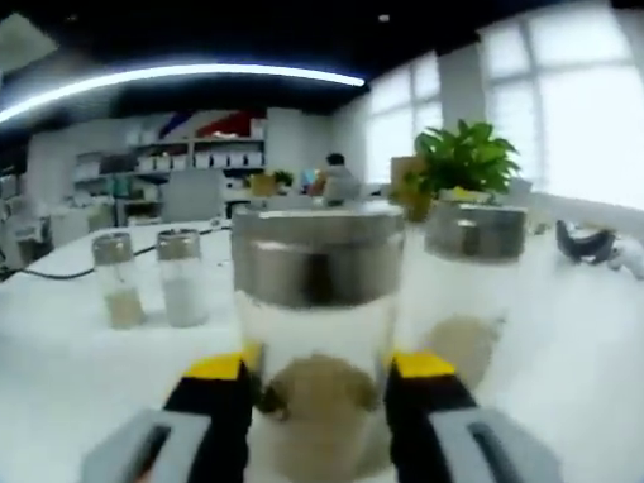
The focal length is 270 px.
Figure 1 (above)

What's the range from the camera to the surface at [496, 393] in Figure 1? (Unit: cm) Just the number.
12.8
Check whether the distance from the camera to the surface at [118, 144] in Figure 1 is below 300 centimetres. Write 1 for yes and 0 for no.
0
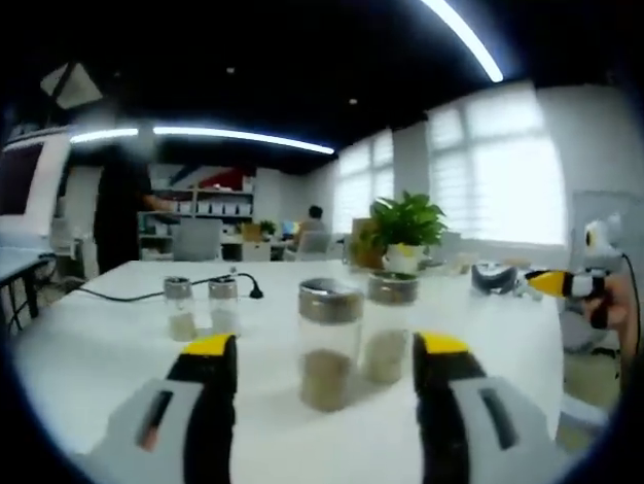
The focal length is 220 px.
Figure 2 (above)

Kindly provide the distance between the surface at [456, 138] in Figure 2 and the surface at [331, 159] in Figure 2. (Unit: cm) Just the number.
303.8
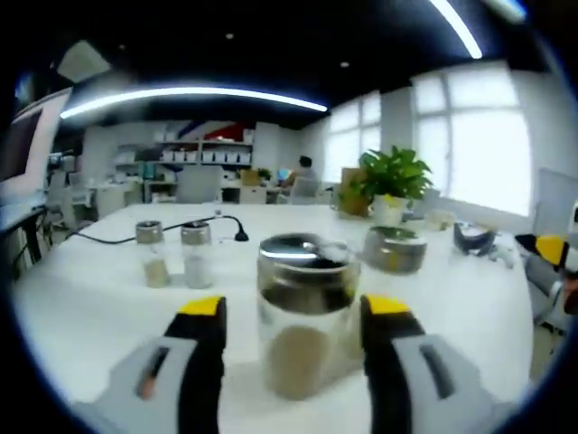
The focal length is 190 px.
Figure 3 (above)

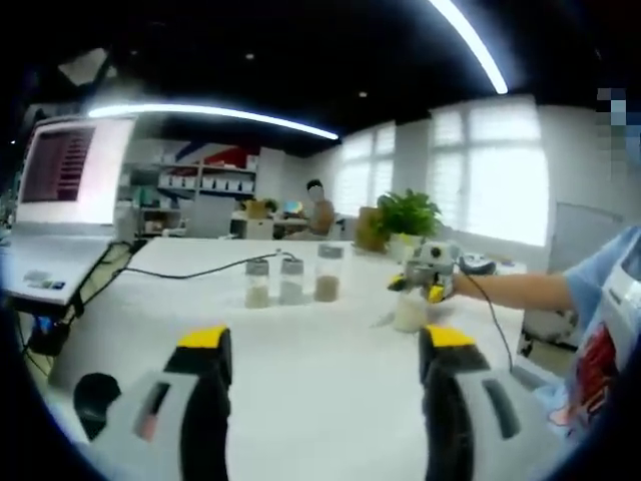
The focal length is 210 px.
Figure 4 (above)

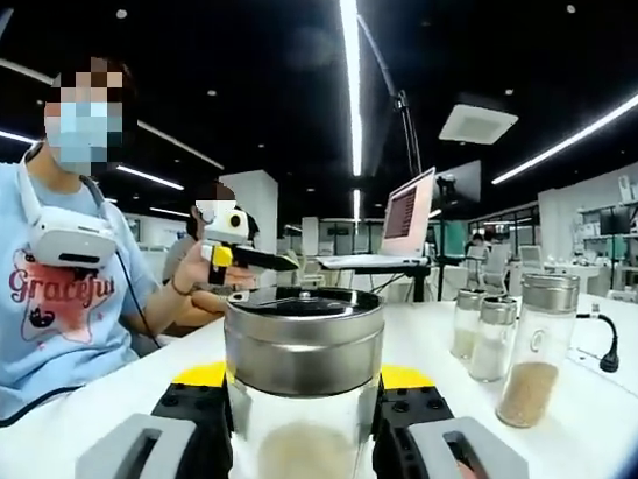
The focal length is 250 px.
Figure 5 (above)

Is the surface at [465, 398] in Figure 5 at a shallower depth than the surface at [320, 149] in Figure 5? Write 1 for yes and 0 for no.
1
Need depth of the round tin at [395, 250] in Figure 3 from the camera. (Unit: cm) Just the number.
11.9
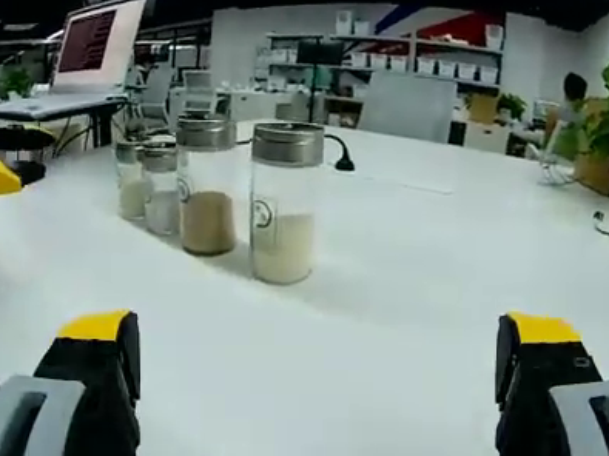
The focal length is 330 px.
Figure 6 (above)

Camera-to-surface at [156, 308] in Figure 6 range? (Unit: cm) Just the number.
21.7
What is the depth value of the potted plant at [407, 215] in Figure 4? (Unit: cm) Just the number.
100.2
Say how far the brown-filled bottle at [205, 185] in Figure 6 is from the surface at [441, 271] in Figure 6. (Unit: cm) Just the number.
22.9
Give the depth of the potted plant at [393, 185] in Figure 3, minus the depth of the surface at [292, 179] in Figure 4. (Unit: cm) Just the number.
-460.8
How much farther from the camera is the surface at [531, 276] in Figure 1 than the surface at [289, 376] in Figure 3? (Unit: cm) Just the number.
24.9
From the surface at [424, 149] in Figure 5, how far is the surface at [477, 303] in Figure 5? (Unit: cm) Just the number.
402.6
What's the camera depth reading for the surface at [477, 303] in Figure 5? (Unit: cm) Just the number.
26.3
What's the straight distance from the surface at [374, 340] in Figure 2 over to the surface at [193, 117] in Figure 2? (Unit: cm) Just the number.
381.7
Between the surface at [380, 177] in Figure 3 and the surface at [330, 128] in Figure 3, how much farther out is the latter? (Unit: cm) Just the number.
320.0
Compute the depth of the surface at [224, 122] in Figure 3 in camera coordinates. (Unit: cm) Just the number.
447.8
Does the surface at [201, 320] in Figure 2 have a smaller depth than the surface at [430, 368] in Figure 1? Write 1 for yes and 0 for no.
0
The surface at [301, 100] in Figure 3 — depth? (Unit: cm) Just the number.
328.9
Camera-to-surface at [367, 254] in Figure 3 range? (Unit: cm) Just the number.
13.5
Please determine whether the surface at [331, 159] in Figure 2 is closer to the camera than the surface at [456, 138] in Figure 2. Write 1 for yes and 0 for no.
0
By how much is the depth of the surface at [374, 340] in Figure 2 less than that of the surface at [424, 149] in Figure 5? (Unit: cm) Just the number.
343.1
